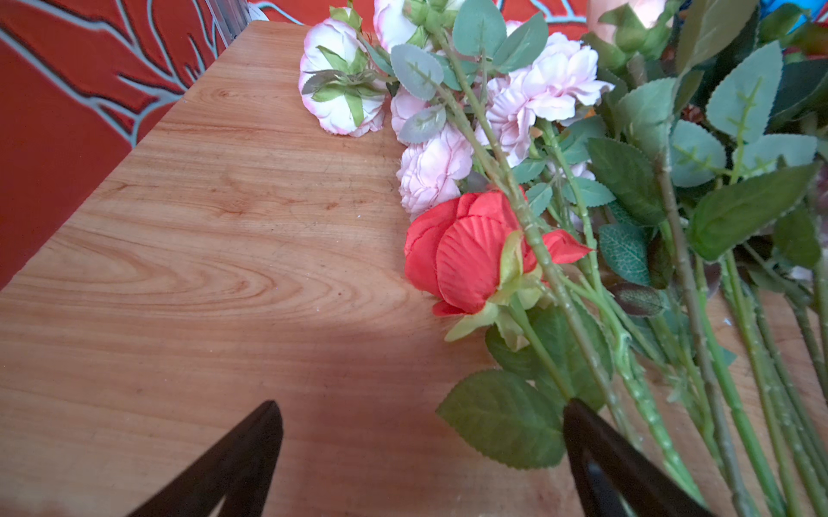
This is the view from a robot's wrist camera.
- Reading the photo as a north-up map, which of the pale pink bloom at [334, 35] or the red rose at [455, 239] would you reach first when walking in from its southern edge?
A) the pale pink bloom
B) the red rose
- B
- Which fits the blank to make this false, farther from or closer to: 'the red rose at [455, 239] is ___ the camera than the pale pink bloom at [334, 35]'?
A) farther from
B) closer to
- A
